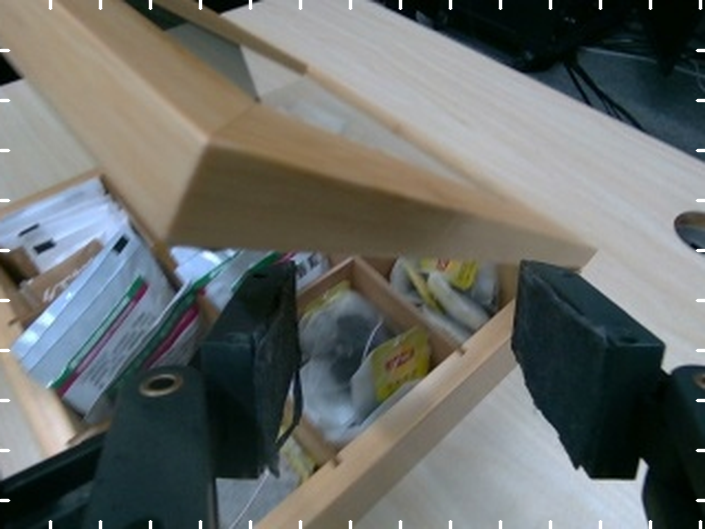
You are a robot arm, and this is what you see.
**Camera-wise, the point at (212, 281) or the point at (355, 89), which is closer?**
point at (212, 281)

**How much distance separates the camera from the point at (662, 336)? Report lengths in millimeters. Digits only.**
295

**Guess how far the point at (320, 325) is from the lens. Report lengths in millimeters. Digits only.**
234

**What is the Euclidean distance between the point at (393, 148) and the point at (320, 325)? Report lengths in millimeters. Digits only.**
122

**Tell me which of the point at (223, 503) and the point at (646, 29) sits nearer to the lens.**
point at (223, 503)

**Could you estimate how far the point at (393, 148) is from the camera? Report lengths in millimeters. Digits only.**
290

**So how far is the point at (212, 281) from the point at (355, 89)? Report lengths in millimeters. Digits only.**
315

